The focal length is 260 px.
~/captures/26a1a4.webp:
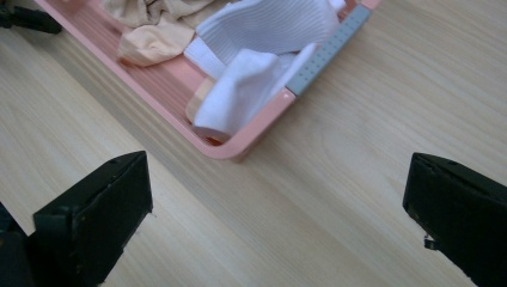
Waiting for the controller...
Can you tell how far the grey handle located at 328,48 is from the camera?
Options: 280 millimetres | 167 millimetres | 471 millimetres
167 millimetres
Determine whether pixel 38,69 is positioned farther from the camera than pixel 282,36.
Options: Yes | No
Yes
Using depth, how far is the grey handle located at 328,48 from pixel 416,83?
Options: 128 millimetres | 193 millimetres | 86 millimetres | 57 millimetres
128 millimetres
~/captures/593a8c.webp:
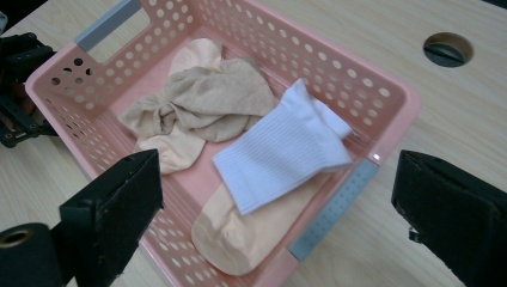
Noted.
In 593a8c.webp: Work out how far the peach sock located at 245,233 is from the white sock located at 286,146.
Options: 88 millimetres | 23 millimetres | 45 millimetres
88 millimetres
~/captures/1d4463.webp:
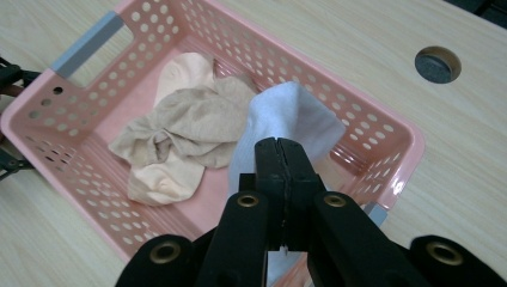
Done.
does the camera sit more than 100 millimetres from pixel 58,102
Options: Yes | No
Yes
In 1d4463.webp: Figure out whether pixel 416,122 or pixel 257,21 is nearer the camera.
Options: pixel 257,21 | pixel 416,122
pixel 416,122
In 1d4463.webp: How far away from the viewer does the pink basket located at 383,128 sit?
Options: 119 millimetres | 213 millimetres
213 millimetres
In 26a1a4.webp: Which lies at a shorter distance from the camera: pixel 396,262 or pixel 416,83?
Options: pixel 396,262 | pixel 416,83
pixel 396,262
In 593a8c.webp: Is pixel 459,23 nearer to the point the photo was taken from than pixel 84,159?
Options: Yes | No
No
